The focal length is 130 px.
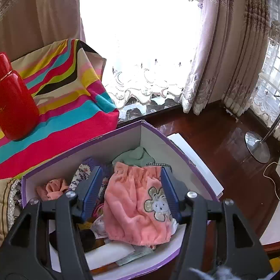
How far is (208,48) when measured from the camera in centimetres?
65.8

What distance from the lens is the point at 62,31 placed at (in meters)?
0.395

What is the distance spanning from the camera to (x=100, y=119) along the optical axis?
30.0 cm

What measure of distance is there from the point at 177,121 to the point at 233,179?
756mm

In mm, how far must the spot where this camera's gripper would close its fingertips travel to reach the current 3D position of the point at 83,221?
75

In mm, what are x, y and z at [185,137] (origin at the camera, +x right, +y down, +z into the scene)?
(406, -22, 1120)

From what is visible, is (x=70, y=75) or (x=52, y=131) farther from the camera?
(x=70, y=75)

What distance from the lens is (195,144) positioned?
1079 mm

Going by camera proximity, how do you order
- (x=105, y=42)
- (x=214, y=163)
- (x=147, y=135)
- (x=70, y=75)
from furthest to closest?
(x=214, y=163) → (x=105, y=42) → (x=70, y=75) → (x=147, y=135)

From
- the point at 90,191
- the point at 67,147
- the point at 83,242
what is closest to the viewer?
the point at 90,191

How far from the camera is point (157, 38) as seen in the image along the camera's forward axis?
2.340 feet

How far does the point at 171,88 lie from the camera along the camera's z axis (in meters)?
1.131

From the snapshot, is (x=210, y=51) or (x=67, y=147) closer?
(x=67, y=147)

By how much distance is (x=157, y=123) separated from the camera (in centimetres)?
119.5

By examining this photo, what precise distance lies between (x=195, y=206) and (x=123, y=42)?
85.8 centimetres

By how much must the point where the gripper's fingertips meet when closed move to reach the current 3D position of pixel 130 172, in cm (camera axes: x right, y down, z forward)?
(-1.3, 3.5, 14.1)

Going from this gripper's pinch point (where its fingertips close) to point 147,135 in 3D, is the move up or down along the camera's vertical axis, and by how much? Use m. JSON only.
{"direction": "up", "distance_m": 0.042}

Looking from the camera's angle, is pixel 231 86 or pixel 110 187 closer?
pixel 110 187

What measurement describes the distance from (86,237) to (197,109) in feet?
3.934

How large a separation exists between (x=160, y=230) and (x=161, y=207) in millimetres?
45

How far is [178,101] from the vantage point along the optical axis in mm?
1229

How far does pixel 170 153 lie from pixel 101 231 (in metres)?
0.211

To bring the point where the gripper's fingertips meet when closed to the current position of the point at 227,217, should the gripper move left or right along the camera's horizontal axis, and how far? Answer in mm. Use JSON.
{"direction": "right", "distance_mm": 60}

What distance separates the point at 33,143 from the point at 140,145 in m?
0.281

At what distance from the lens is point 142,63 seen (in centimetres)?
82.3

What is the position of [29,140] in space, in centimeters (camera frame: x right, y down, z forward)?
(-27.8, 0.4, 25.0)

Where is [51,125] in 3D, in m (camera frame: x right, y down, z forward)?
(-0.225, -0.035, 0.283)
